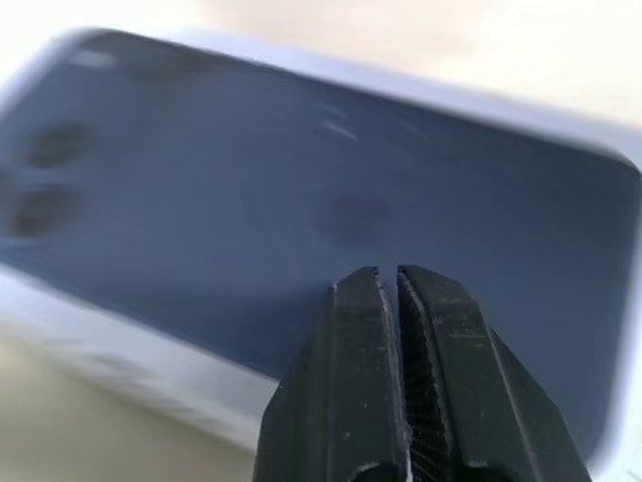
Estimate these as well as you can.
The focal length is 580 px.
The spot at x=566, y=341 has a depth from the camera of 0.10m.
The lid at x=305, y=201 has a depth from the camera of 0.12m.
Looking through the camera, the spot at x=442, y=435 is about 0.06m away.
Comparing the spot at x=529, y=148 and the spot at x=605, y=373, the smaller distance from the camera belongs to the spot at x=605, y=373.
The spot at x=454, y=372 is at a depth of 0.06m.
Of the spot at x=424, y=389 and the spot at x=83, y=143, the lower depth value goes to the spot at x=424, y=389.
The Euclidean distance from the lid at x=305, y=201 to the spot at x=83, y=143 measures 0.06m.
